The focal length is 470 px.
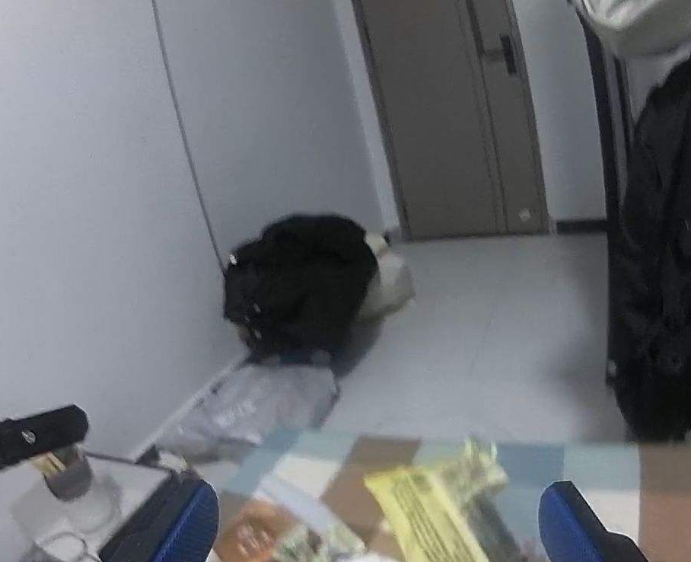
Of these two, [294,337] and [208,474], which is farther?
[294,337]

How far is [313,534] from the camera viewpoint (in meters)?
0.312

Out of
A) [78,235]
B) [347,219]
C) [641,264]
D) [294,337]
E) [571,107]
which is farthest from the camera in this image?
[571,107]

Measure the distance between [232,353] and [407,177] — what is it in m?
1.522

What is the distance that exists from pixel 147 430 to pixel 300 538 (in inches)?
39.24

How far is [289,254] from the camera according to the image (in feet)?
4.180

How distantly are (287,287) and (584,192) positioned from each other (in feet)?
5.580

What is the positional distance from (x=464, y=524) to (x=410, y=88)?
94.59 inches

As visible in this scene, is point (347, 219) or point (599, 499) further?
point (347, 219)

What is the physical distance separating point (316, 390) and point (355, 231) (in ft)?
1.760

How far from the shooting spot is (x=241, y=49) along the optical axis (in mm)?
1583

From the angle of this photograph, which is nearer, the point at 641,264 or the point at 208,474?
the point at 641,264

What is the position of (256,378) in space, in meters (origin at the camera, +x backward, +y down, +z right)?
(-1.211, 0.252, -0.237)

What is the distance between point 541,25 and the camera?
1.911 meters

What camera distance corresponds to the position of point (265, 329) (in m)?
1.206

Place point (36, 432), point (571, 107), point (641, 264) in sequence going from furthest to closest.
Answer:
1. point (571, 107)
2. point (641, 264)
3. point (36, 432)

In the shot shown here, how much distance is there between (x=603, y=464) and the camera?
29.7 cm

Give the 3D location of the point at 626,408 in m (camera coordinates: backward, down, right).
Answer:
(-0.497, 0.150, 0.353)

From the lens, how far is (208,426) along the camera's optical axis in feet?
3.369

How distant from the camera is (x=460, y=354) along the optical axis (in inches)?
52.45

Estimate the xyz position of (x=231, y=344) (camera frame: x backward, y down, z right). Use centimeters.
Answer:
(-144.6, 19.3, -36.0)

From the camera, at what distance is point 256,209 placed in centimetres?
163.3

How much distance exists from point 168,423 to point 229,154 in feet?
2.880
